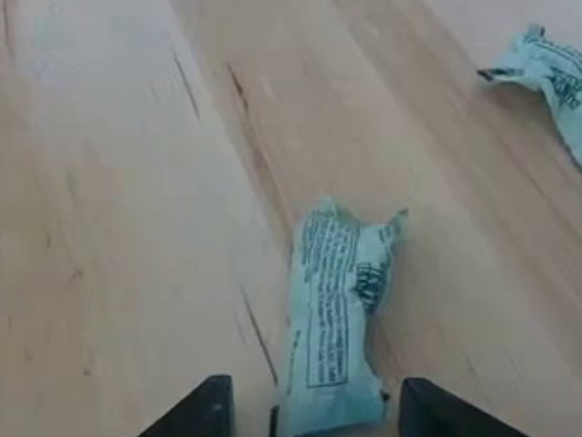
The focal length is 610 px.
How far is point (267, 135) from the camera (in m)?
0.146
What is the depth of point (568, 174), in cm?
14.1
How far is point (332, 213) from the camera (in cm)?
12.4
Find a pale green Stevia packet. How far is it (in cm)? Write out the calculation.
Position in the image: (340, 273)
Opposite edges: (327, 431), (352, 217)
Apparent span = √((352 - 327)² + (431 - 217)²) = 215 px
Actual span ≈ 4.2 cm
Distance from the camera = focal length · actual span / apparent span = 610 · 4.2 / 215 = 11.9 cm
